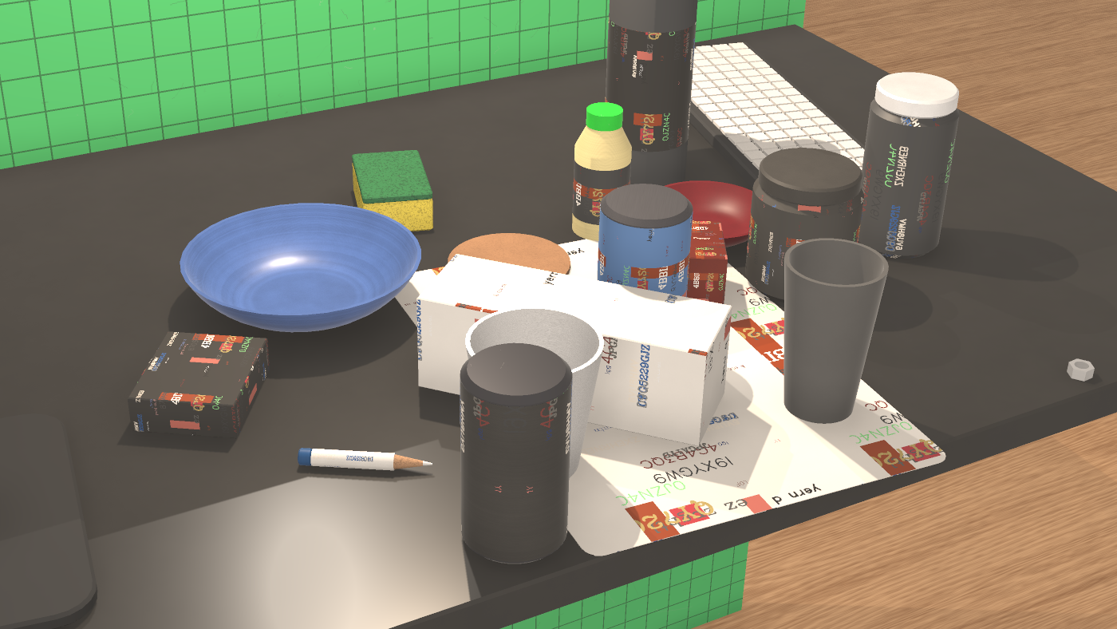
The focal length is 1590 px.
<question>Work out how far the marker at x=356, y=459 is from the nut at x=1080, y=369.
1: 0.53 metres 2: 0.91 metres</question>
<answer>1</answer>
<question>Camera distance of the spot at pixel x=831, y=353?
1: 0.51 metres 2: 2.25 metres 3: 4.70 metres 4: 1.07 metres</question>
<answer>4</answer>
<question>Figure out whether the spot at pixel x=680, y=579 or the marker at x=356, y=459 is nearer the camera.
1: the marker at x=356, y=459 2: the spot at pixel x=680, y=579</question>
<answer>1</answer>
